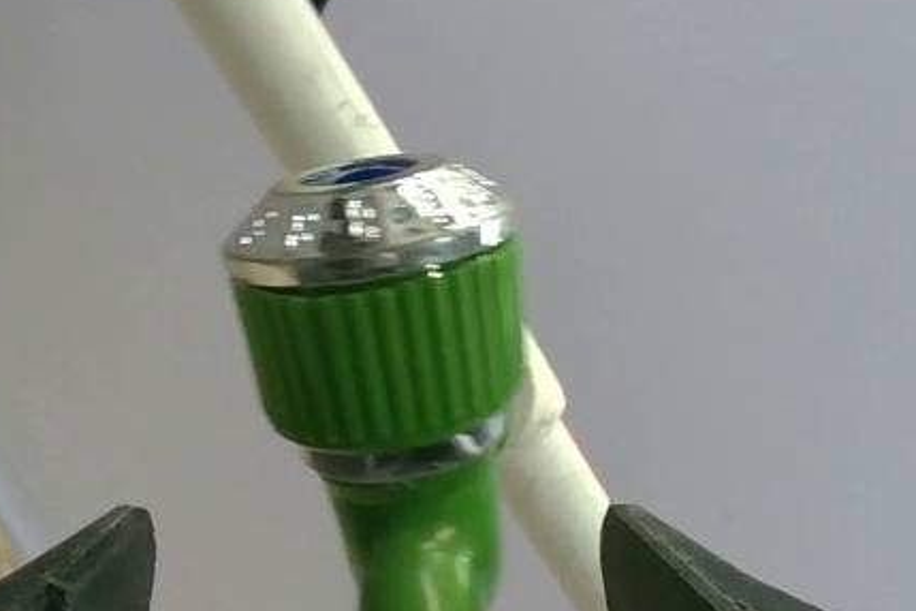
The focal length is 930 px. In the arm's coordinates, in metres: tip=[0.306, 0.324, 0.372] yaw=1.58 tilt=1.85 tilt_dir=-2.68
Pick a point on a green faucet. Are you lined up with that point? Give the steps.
Green faucet: pixel (393, 362)
Going straight down, the gripper lands: left of the picture
Gap right in the picture ≈ -0.027 m, ignoring height (the point only appears right of the landing spot because of the viewpoint)
Gap up in the picture ≈ -0.026 m
Picture right, in the arm's axes = (cos(yaw), sin(yaw)) = (cos(1.58), sin(1.58)) = (-0.009, 1.000)
Picture up, in the arm's axes = (-sin(yaw), cos(yaw)) = (-1.000, -0.009)
Move = gap right × picture right + gap up × picture up = -0.027 × (-0.009, 1.000) + (-0.026) × (-1.000, -0.009) = (0.026, -0.027) m
Target = tip + move = (0.306, 0.324) + (0.026, -0.027) = (0.332, 0.297) m
Distance to move = √(0.026² + (-0.027)²) = 0.037 m
Lined up (within 0.02 m)? 0.037 ≥ 0.02, so no
